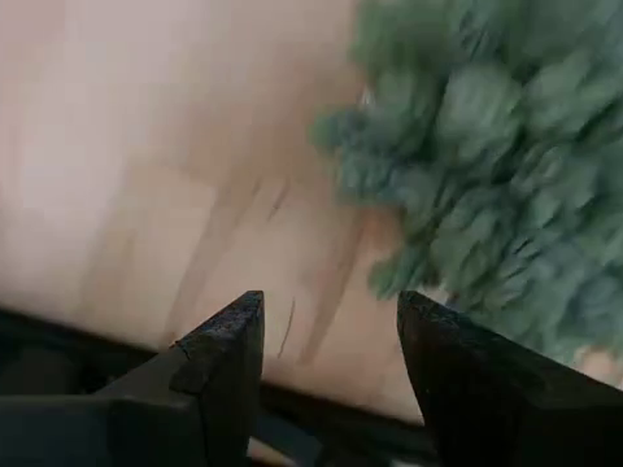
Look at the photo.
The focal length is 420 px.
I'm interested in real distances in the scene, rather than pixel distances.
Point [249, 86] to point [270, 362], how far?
roughly 0.150 m
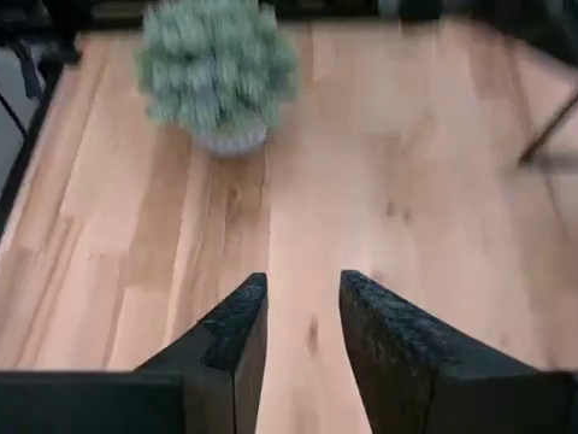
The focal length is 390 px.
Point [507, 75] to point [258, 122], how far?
roughly 0.306 m
